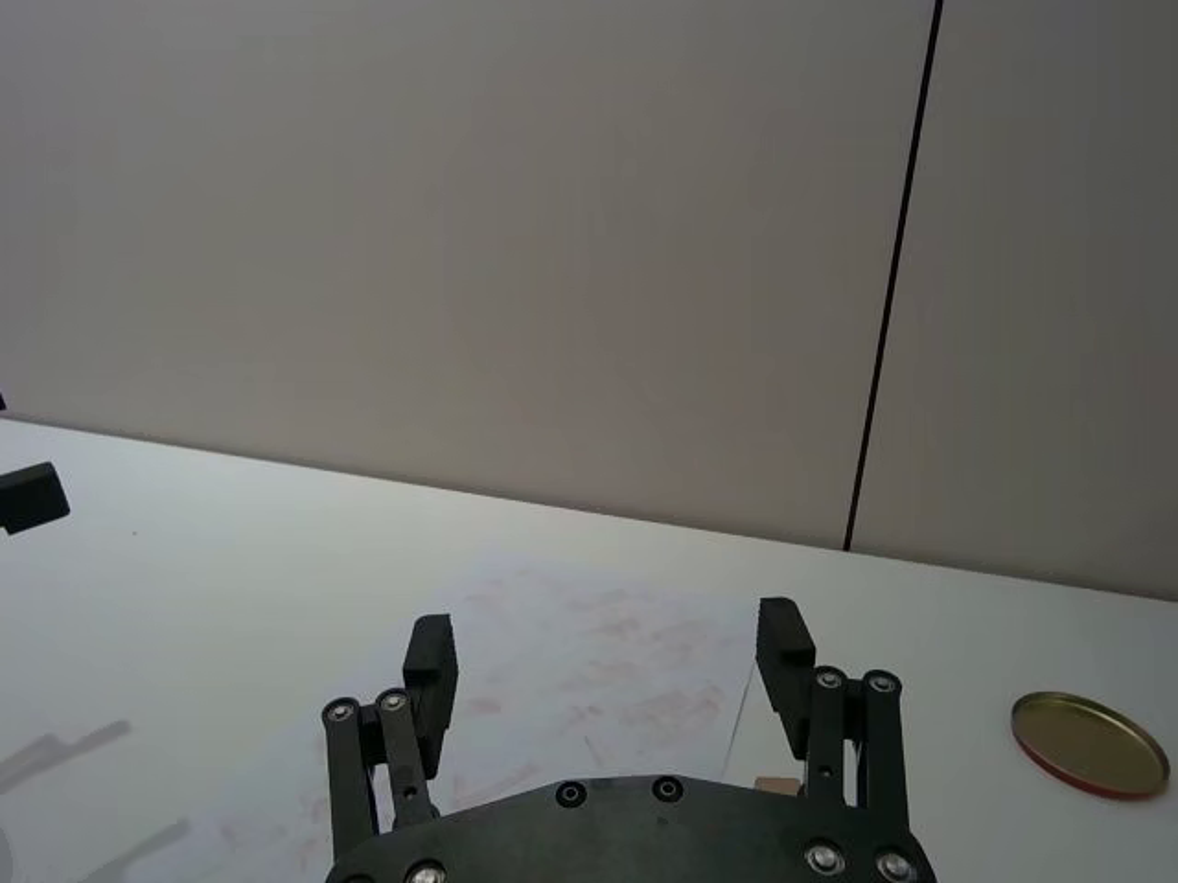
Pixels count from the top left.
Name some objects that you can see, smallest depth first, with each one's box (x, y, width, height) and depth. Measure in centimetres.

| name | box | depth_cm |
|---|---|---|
| gold jar lid | [1012, 692, 159, 108] | 35.9 |
| white paper sheet | [125, 561, 630, 322] | 40.2 |

